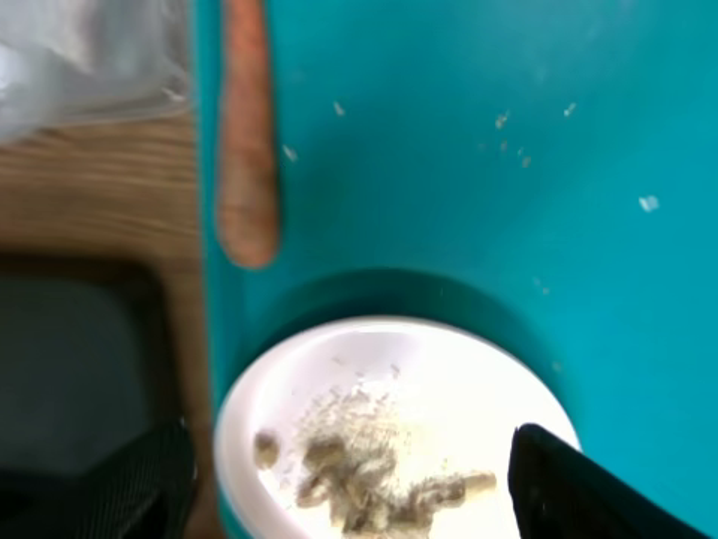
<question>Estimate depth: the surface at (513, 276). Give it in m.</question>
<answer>0.223 m.</answer>
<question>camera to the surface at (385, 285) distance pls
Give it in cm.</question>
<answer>23.3 cm.</answer>
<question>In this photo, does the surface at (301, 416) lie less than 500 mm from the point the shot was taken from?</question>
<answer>Yes.</answer>
